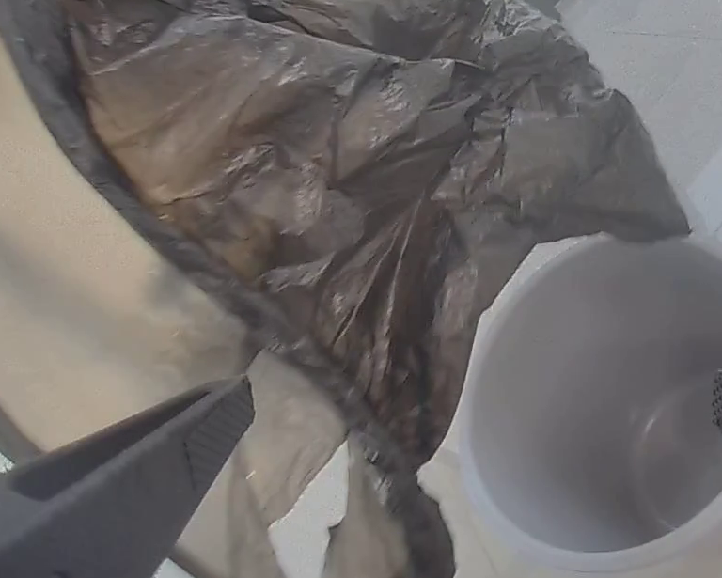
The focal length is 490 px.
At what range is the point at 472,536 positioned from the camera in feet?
1.893

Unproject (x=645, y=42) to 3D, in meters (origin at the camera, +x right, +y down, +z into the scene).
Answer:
(0.550, -0.461, 0.746)

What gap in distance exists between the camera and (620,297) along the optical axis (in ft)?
1.173

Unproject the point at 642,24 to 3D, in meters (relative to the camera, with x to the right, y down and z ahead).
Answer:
(0.573, -0.524, 0.776)

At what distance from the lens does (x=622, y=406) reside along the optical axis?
43.4cm

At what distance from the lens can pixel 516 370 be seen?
0.379 meters

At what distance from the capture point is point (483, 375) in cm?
36.5

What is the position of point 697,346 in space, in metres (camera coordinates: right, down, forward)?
(0.292, 0.068, 0.376)

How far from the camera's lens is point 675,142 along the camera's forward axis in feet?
1.936

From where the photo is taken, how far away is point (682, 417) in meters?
0.422

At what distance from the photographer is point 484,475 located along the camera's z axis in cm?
32.2

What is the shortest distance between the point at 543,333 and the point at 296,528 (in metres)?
0.659

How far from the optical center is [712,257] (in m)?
0.254
